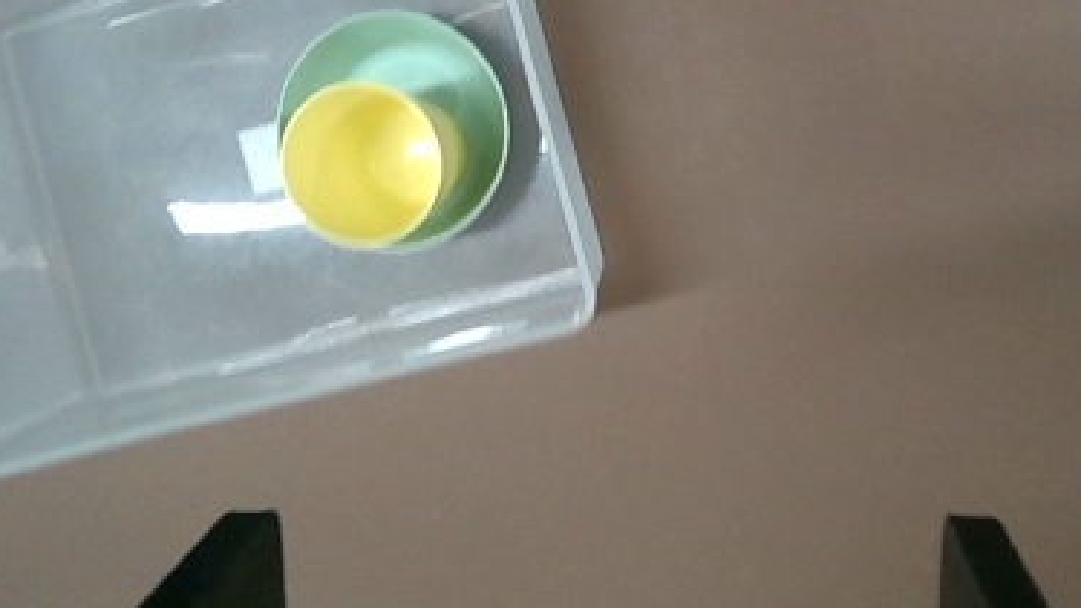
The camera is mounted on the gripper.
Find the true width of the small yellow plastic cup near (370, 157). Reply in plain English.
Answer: Maybe 8.1 cm.
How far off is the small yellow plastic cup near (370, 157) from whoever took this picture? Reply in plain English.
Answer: About 54.4 cm from the camera.
